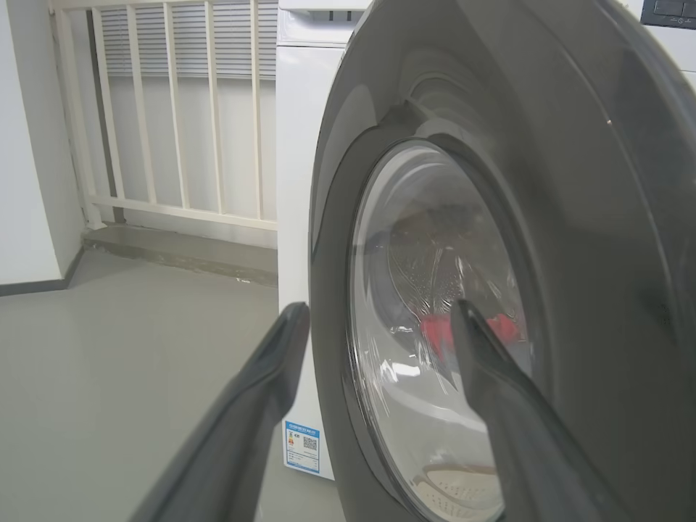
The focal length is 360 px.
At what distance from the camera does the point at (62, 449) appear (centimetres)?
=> Approximately 72.3 centimetres.
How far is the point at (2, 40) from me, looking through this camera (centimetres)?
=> Approximately 107.3 centimetres.
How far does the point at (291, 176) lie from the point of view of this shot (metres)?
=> Approximately 0.472 metres.
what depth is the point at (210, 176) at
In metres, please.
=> Approximately 1.358 metres.
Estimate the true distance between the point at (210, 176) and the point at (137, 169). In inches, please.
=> Approximately 12.9 inches.
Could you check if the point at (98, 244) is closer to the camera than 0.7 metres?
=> No.
